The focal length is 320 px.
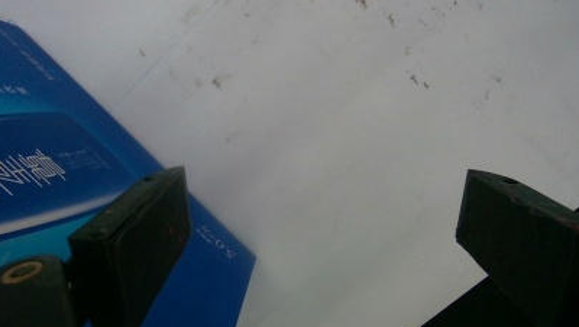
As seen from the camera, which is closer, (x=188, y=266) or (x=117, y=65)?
(x=188, y=266)

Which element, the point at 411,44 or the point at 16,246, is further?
the point at 411,44

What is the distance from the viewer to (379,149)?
0.891 feet

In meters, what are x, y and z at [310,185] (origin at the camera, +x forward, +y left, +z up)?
(0.277, -0.018, -0.020)

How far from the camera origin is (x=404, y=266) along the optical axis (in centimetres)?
28.8

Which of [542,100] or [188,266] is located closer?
[188,266]

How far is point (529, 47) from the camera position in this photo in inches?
10.07

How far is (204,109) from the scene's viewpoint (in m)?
0.269

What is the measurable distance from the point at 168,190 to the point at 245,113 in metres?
0.192

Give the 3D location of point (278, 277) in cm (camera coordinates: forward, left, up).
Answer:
(29.1, 1.0, -10.5)

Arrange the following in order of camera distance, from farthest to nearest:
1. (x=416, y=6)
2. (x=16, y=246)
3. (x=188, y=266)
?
(x=416, y=6)
(x=188, y=266)
(x=16, y=246)

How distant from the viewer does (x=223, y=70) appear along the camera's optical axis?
26.1cm

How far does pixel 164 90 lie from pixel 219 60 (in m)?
0.056

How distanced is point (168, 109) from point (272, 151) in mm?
98

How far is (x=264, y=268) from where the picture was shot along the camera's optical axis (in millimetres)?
290

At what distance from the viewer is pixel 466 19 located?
25.1cm

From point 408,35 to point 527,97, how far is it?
115 millimetres

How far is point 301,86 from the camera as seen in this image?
262 millimetres

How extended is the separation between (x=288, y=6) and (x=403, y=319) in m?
0.295

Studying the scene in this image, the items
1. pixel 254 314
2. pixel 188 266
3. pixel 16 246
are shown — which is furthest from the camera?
pixel 254 314

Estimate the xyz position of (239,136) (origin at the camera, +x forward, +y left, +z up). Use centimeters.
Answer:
(27.1, 4.3, 2.3)

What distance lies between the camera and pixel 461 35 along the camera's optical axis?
254 millimetres

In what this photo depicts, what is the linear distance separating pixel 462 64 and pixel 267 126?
0.561ft
